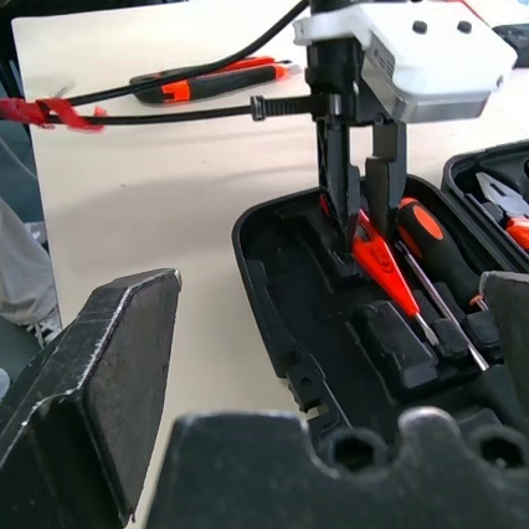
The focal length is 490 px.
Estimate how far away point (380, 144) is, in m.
0.27
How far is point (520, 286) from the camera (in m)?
0.09
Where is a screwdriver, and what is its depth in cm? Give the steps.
Position in the image: (422, 232)
Opposite edges: (424, 270), (456, 246)
Apparent size = sqrt((456 - 424)**2 + (270 - 246)**2) = 40 px
Physical size ~ 2.2 cm
Depth = focal length * physical size / apparent size = 490 * 2.2 / 40 = 26.9 cm
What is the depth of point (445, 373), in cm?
23.7
